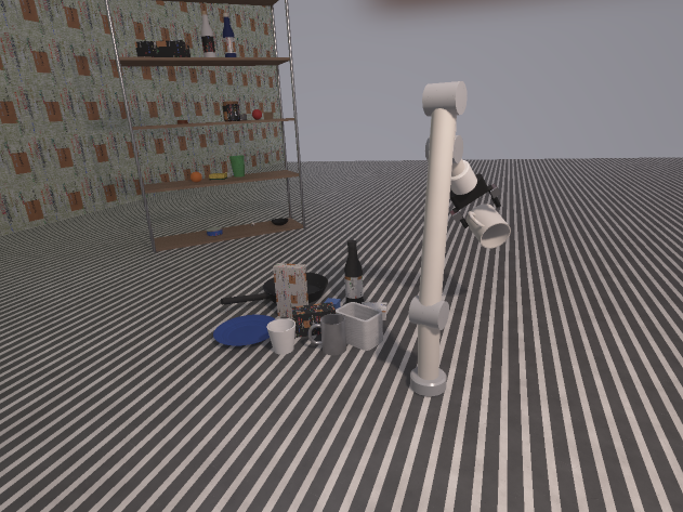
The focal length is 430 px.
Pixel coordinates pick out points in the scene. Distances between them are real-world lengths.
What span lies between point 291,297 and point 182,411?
50.8cm

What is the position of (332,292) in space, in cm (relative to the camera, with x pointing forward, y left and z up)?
(161.3, 3.2, -13.7)

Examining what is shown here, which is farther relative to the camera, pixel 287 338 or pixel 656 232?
pixel 656 232

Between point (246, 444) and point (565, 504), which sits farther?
point (246, 444)

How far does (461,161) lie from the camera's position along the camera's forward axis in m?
1.051

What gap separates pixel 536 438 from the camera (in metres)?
0.862

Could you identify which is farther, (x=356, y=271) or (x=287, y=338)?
(x=356, y=271)

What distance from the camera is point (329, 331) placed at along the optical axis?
3.855ft

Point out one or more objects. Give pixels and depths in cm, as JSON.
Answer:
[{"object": "box", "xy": [290, 287], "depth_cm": 139.6}, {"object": "bin", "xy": [360, 329], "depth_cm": 119.9}, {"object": "mug", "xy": [484, 221], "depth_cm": 118.4}]

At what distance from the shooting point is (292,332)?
1204mm

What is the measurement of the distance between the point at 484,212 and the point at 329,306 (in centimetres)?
52.5

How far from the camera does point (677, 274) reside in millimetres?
1612

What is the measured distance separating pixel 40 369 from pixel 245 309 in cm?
59.9

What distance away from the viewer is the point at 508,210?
8.885 ft

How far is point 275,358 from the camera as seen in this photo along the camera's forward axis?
1196 millimetres

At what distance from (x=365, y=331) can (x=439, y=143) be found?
55.3 cm

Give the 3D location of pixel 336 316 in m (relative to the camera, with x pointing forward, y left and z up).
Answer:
(1.231, 0.015, -0.172)

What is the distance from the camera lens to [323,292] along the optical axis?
158.0cm
